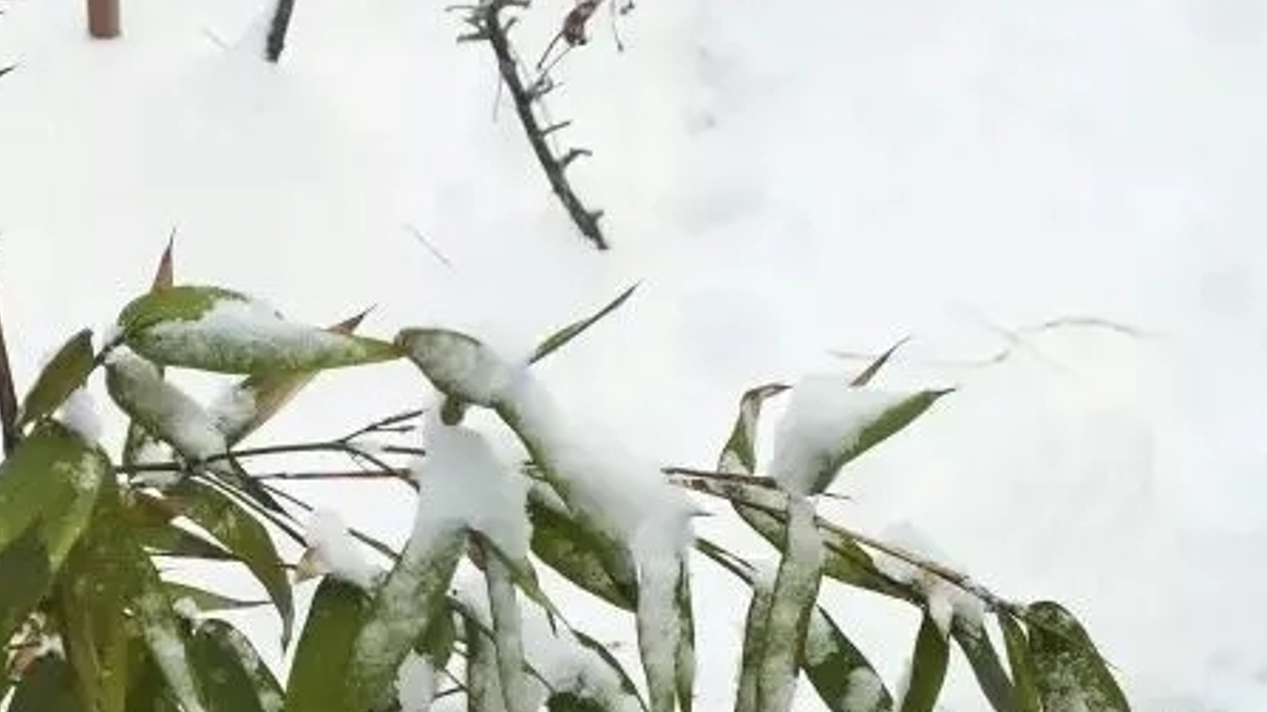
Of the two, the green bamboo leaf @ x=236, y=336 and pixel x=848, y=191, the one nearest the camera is the green bamboo leaf @ x=236, y=336.
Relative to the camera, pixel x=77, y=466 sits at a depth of 90 cm.
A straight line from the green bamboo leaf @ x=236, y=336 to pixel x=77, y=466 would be 7 cm long.
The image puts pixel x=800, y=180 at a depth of 186 cm.
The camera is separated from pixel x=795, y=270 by 181 cm.
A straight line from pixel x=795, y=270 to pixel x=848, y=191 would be 9 cm long.
